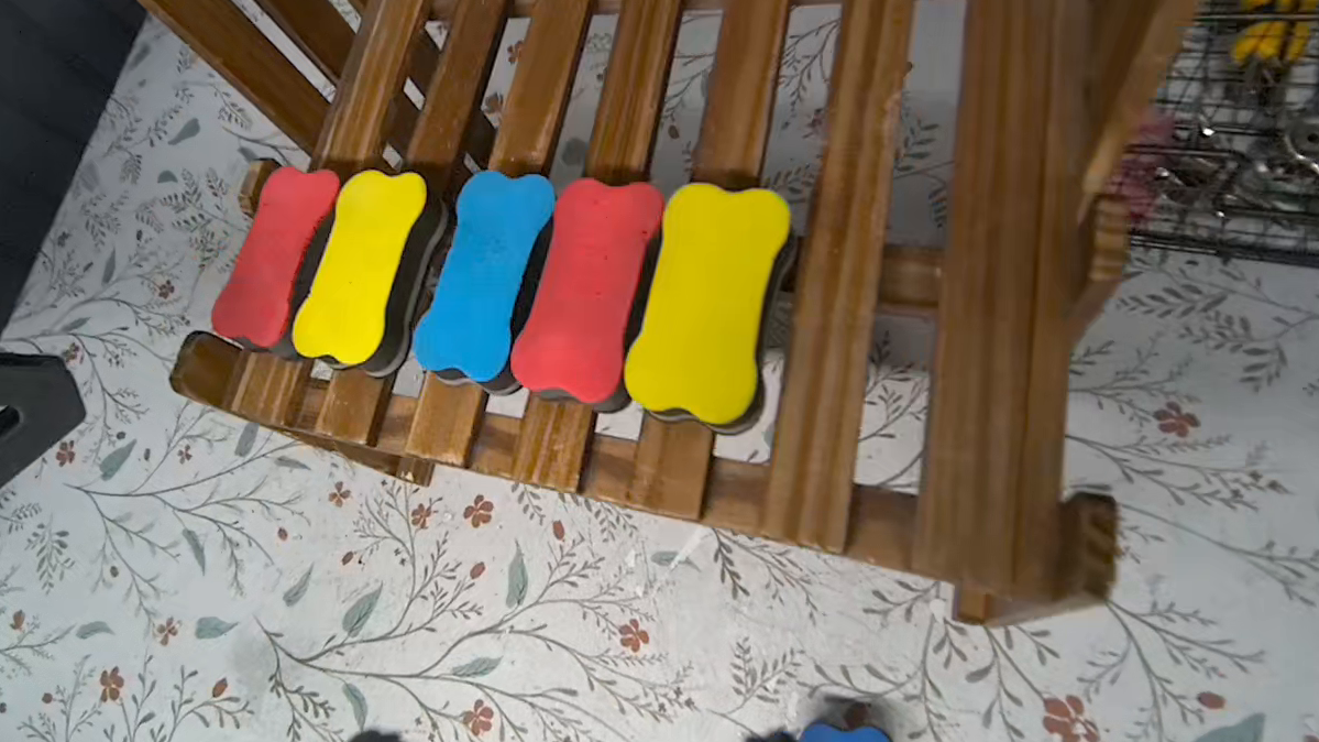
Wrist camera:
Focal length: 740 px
Does the width of the blue eraser near <505, 207> exceed 3 in?
(1) No (2) Yes
(1) No
To grasp the red eraser near <571, 345>, what opening width is needed?
(1) 0.6 in (2) 1.3 in
(2) 1.3 in
How wide does the hand have to open to take the yellow eraser near <725, 230>?
(1) 0.7 in (2) 1.4 in
(2) 1.4 in
Give me the longest visible dimension of the blue eraser near <505, 207>.
(1) 4.7 in (2) 2.8 in
(2) 2.8 in
Figure out the length of the red eraser near <571, 345>.
(1) 1.7 in (2) 2.7 in
(2) 2.7 in
Roughly how long would you say the yellow eraser near <725, 230> is?
(1) 1.4 in (2) 0.7 in (3) 2.7 in
(3) 2.7 in
